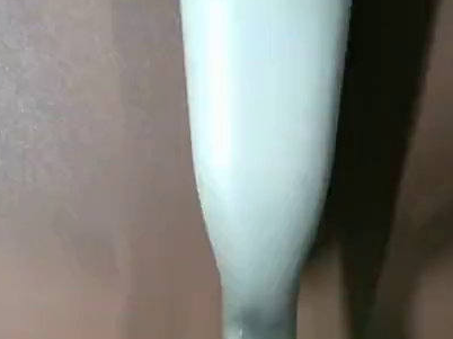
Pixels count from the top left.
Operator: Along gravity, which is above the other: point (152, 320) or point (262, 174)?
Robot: Point (262, 174)
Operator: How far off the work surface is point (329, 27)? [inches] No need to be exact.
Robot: 2 inches
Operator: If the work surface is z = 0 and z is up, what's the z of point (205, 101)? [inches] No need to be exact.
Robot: 2 inches
